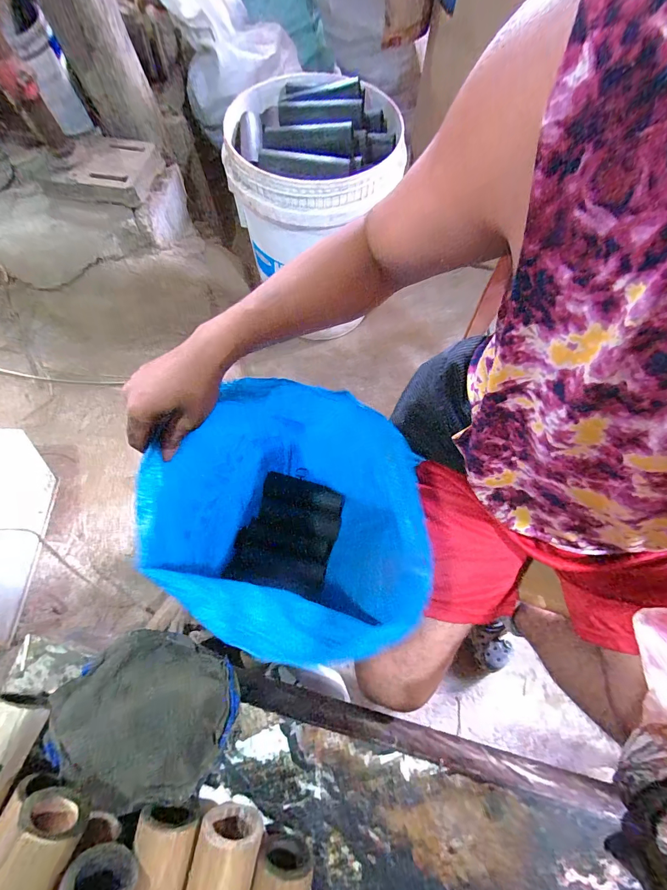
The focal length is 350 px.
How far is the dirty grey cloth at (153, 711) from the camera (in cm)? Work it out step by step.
Edge pixels: (48, 716), (237, 715)
Physical size ≈ 19.6 cm
Size in the image = √((237 − 48)² + (716 − 715)²) = 189 px
Distance = focal length × physical size / size in the image = 350 × 19.6 / 189 = 36.3 cm
